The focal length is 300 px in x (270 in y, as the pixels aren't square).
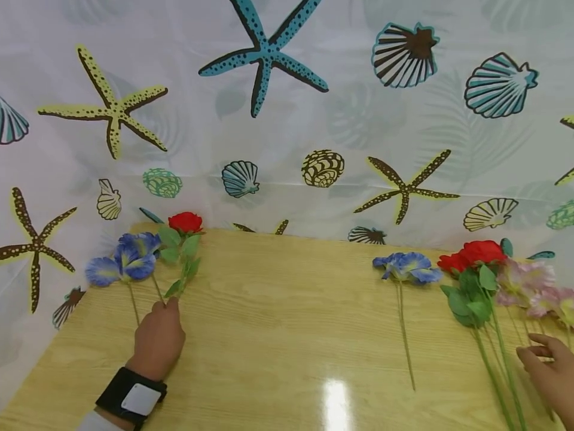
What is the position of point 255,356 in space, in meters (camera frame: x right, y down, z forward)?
(-0.056, 0.274, 0.524)

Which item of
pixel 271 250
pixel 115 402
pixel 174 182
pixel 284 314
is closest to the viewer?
pixel 115 402

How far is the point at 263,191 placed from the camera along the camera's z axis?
0.65m

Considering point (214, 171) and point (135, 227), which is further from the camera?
point (135, 227)

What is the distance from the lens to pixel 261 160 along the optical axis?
588 mm

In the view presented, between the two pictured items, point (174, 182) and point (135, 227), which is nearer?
point (174, 182)

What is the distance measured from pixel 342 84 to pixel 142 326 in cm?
52.4

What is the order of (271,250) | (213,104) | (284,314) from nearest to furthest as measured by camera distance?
(213,104) → (284,314) → (271,250)

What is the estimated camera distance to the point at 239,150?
578 mm

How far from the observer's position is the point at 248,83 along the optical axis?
47.5 centimetres

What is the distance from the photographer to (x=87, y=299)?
59.6 centimetres

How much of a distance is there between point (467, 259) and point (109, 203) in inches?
30.26

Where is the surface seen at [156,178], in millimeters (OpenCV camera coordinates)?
(-287, -89, 647)

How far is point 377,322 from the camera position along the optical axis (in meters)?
0.59

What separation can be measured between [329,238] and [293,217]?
11.9cm

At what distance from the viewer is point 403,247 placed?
28.98 inches

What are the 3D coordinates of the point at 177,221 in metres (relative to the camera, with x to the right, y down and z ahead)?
(-0.243, 0.015, 0.657)

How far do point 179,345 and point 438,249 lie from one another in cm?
60.1

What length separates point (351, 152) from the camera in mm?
562

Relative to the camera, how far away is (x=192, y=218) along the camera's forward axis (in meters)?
0.66

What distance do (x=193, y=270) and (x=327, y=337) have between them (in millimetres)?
305

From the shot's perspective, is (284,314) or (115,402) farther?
(284,314)

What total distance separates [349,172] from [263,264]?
29.8cm
